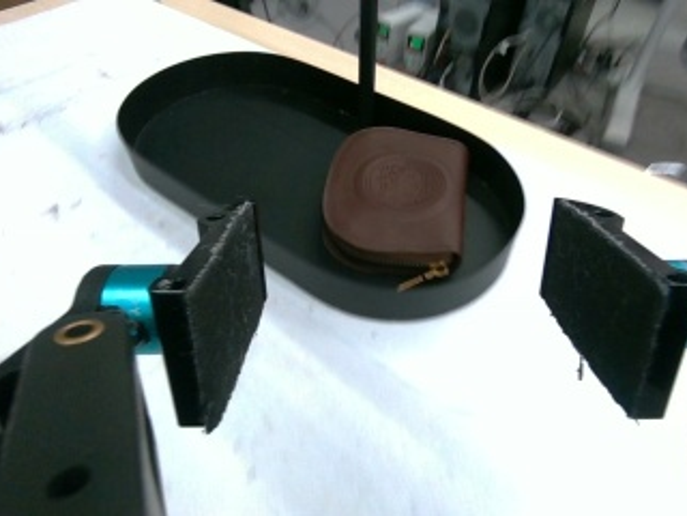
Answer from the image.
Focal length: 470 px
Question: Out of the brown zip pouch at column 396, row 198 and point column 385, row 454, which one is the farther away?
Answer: the brown zip pouch at column 396, row 198

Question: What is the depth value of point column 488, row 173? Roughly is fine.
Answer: 31 cm

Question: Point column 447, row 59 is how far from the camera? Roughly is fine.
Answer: 151 cm

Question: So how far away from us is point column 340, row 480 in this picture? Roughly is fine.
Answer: 20 cm

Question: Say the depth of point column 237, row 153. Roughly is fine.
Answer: 35 cm

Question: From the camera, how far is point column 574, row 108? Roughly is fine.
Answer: 151 cm

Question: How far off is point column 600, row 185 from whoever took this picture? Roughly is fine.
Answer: 32 cm

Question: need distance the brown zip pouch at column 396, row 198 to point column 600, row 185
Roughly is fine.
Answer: 16 cm

